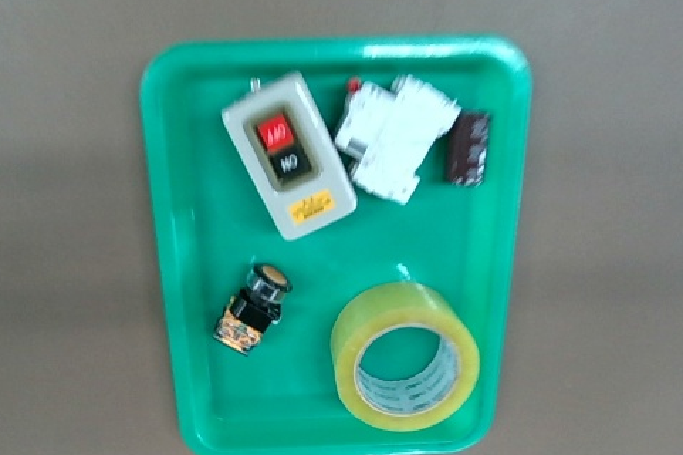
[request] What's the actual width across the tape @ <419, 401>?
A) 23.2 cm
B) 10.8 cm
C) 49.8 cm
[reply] B)
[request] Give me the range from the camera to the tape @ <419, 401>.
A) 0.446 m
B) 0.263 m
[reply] A)
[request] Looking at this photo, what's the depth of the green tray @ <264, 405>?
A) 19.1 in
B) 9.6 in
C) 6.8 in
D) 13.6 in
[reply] A)
